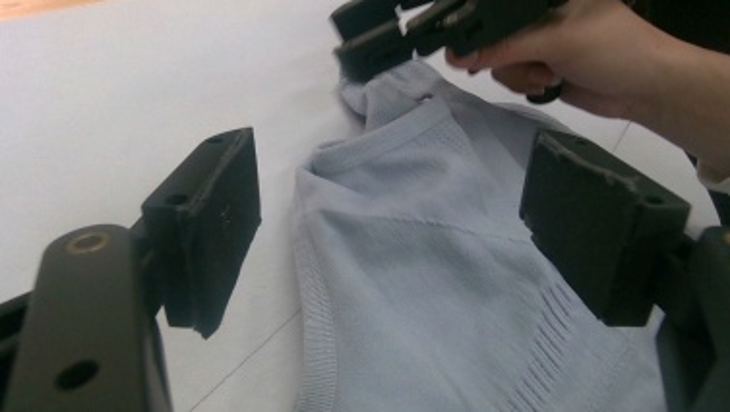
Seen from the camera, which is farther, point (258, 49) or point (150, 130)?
point (258, 49)

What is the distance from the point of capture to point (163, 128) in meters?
0.269

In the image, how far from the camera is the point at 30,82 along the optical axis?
0.865ft

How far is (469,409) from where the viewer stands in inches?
7.57

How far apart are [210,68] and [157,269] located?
278 mm

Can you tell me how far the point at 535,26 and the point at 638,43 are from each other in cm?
6.0

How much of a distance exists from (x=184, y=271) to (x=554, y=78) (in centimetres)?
25.0

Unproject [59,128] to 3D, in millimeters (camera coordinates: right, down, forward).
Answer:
(-183, -46, 247)

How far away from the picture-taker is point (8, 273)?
19.0 centimetres

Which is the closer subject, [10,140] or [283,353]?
[283,353]

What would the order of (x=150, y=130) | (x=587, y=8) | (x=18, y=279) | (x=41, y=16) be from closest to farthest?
(x=18, y=279) < (x=587, y=8) < (x=150, y=130) < (x=41, y=16)

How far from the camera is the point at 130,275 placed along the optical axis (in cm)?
6.4

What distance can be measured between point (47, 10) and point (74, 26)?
0.064m

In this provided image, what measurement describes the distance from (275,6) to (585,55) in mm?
287

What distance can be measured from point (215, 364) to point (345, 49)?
0.560ft

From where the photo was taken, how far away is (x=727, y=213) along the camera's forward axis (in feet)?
1.202

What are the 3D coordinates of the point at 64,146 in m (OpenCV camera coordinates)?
(-0.174, -0.035, 0.241)

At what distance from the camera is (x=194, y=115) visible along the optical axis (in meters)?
0.283

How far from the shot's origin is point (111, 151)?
0.247 meters

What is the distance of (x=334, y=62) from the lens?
1.197 ft

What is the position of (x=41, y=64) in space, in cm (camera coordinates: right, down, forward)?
(-21.6, -9.4, 27.5)

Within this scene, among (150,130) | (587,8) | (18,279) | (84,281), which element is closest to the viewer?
(84,281)

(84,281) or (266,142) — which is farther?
(266,142)
